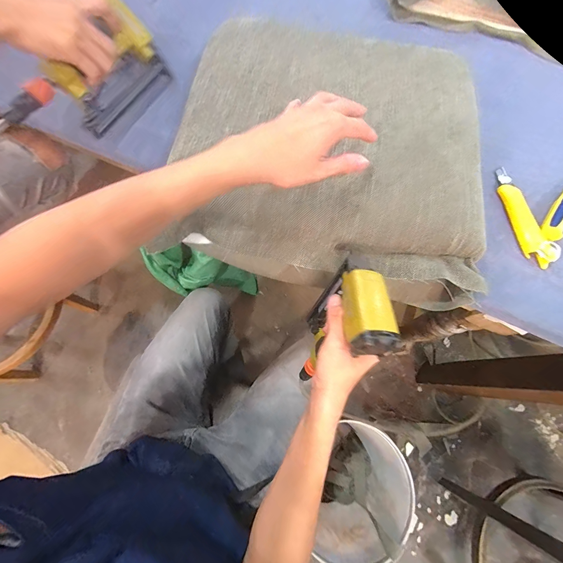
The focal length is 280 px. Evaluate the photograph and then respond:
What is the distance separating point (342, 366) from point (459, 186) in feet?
0.94

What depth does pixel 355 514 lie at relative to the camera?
0.85 metres

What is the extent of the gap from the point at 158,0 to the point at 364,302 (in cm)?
75.2

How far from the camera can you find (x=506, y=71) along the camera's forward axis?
1.809ft

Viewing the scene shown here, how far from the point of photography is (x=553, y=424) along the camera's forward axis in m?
1.09

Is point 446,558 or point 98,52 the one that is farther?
point 446,558

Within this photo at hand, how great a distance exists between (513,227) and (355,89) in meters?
0.32

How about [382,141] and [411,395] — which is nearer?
[382,141]

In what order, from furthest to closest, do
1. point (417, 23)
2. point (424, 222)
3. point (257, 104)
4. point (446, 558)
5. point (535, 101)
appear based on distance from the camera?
1. point (446, 558)
2. point (417, 23)
3. point (535, 101)
4. point (257, 104)
5. point (424, 222)

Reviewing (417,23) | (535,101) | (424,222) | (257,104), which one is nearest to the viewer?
(424,222)

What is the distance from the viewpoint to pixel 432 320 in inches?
27.41

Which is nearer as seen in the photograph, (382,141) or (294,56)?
(382,141)

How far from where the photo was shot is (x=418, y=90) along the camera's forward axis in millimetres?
431

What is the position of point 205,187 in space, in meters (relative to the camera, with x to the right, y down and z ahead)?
(-0.069, -0.085, 0.255)

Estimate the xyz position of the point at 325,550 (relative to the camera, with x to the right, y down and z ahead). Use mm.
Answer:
(106, 650, 681)

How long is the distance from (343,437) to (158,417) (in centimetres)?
66.4

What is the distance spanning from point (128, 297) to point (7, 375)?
0.45 meters

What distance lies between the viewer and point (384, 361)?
3.712ft

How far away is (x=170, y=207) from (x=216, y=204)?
0.378ft

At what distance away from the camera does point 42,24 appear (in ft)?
1.15

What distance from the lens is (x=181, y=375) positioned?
1.849 feet

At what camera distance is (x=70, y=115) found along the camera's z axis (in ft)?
1.58

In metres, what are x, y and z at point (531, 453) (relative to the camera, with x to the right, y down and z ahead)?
(0.892, 0.616, 1.008)
